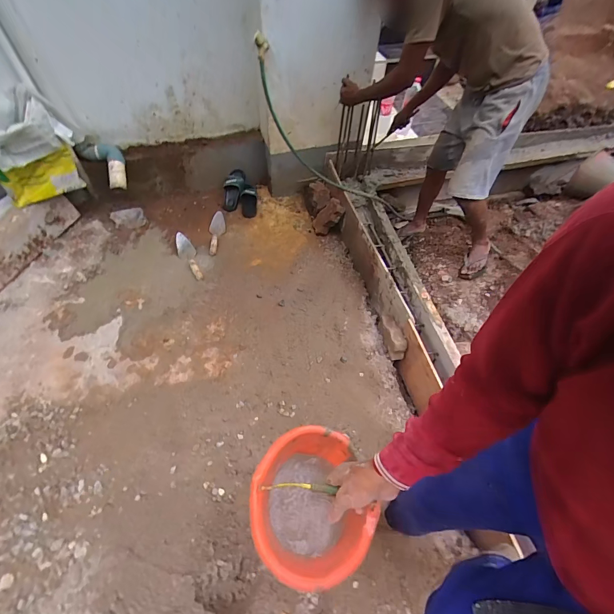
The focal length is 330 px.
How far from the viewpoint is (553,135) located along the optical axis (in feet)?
6.600

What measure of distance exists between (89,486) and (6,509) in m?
0.206

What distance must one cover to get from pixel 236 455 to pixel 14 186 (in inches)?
61.45

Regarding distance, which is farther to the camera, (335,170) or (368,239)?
(335,170)

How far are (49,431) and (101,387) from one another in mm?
216

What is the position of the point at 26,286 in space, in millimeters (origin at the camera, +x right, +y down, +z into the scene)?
(-1362, -99, 1585)

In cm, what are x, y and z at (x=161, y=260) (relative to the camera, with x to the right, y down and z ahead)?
(-78.6, -24.9, 176.4)

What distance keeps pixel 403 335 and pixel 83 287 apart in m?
1.549

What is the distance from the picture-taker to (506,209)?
2.088m

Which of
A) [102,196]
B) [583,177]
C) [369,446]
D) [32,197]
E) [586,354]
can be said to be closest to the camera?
[586,354]

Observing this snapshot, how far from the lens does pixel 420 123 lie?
85.01 inches

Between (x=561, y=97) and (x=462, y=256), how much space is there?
1.302 meters

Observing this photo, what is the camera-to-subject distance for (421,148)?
2.065 meters

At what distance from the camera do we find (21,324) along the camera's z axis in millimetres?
1479

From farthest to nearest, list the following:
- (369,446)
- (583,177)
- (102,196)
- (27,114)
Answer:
(583,177) > (102,196) > (27,114) > (369,446)

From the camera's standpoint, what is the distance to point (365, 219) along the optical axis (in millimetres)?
1837

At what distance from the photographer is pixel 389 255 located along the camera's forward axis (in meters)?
1.734

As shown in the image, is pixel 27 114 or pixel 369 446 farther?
pixel 27 114

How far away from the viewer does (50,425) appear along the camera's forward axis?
3.980 feet

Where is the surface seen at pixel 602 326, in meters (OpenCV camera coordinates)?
(0.184, 0.012, 0.203)

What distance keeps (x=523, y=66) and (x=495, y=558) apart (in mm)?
1536

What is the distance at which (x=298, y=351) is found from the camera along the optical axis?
1.458 meters

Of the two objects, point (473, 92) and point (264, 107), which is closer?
point (473, 92)
